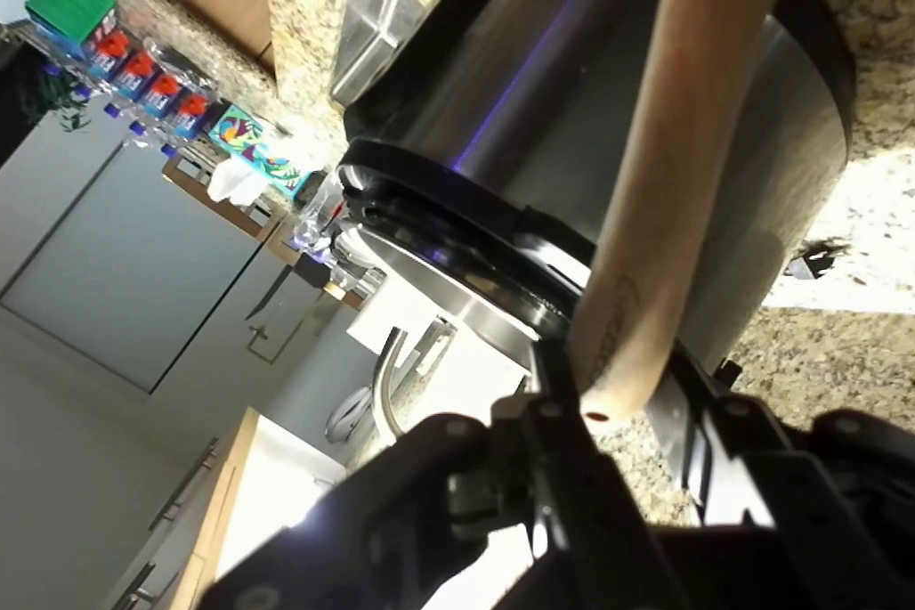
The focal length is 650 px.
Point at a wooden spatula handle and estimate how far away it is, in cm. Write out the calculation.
Position in the image: (705, 36)
Edges: (614, 190), (708, 218)
Size in the image = sqrt((708 - 614)**2 + (218 - 190)**2) = 98 px
Actual size ~ 2.1 cm
Depth = focal length * actual size / size in the image = 650 * 2.1 / 98 = 13.9 cm
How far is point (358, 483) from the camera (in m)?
0.106
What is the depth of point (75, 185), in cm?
449.9
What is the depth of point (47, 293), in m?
4.572
